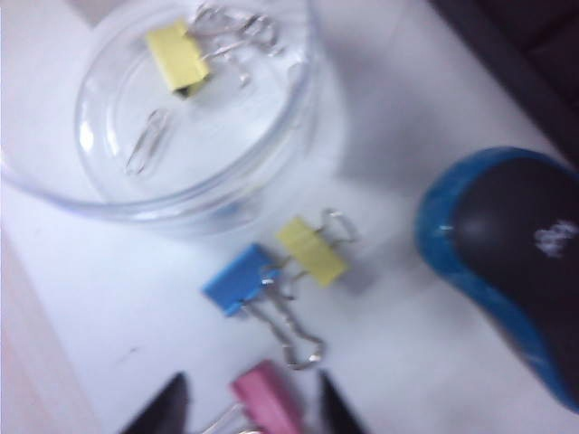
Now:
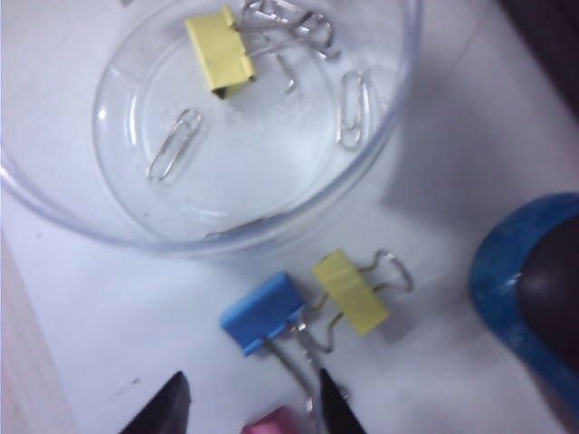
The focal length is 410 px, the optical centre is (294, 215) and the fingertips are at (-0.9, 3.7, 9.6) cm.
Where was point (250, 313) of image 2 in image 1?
[226, 278]
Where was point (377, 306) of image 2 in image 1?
[335, 261]
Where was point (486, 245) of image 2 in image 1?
[425, 200]
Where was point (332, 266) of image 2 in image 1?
[292, 230]
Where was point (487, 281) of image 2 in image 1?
[426, 230]
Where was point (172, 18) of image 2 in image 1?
[135, 35]
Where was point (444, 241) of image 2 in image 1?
[394, 203]
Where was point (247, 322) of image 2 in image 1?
[225, 286]
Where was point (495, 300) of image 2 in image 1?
[432, 243]
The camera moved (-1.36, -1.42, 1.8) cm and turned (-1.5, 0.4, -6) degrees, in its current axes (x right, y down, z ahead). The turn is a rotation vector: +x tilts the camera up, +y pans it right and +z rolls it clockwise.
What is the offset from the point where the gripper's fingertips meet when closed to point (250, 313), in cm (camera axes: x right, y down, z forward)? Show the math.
Same point in image 1: (226, 278)
Lens distortion: small
Corrected for the turn = (226, 278) rotated by (1.5, -0.4, 6) degrees = (218, 260)
Shift in y = 260 - 313 = -53 px
Pixels from centre = 260 - 215 = 45 px
Depth = (focal length × move down - pixels from centre × move ahead) / shift = (410 × (-1.42) - 45 × 1.8) / (-53) = (-582.2 - 81) / (-53) = -663.2 / (-53) = 12.5 cm
Right of the camera = (x - centre x) × depth / focal length = (250 - 294) × 12.5 / 410 = -1.3 cm
Down from the camera = (y - centre y) × depth / focal length = (313 - 215) × 12.5 / 410 = 3.0 cm
From the fingertips = (right, down, depth) - fingertips = (-1.3, 3.0, 12.5) - (-0.9, 3.7, 9.6) = (-0.4, -0.7, 2.9) cm
Between the fingers? no
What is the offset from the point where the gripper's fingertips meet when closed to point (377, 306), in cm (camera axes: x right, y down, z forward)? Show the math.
Same point in image 1: (335, 261)
Lens distortion: small
Corrected for the turn = (335, 261) rotated by (1.5, -0.4, 6) degrees = (328, 254)
Shift in y = 254 - 306 = -52 px
Pixels from centre = 254 - 215 = 39 px
Depth = (focal length × move down - pixels from centre × move ahead) / shift = (410 × (-1.42) - 39 × 1.8) / (-52) = (-582.2 - 70.2) / (-52) = -652.4 / (-52) = 12.5 cm
Right of the camera = (x - centre x) × depth / focal length = (377 - 294) × 12.5 / 410 = 2.5 cm
Down from the camera = (y - centre y) × depth / focal length = (306 - 215) × 12.5 / 410 = 2.8 cm
From the fingertips = (right, down, depth) - fingertips = (2.5, 2.8, 12.5) - (-0.9, 3.7, 9.6) = (3.4, -0.9, 2.9) cm
Between the fingers? no
